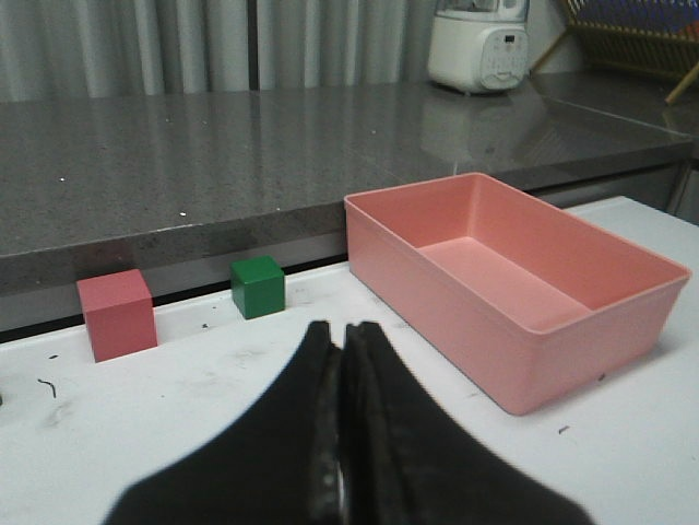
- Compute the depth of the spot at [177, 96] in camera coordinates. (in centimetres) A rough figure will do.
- Around 111 centimetres.
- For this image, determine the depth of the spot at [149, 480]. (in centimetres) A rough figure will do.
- It's about 6 centimetres away.
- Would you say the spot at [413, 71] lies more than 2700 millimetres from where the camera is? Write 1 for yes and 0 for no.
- 0
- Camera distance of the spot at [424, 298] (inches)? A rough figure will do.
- Somewhere near 22 inches.
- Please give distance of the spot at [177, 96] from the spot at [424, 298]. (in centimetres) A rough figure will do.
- Estimated: 78 centimetres.
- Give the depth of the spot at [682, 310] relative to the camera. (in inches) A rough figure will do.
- The depth is 27 inches.
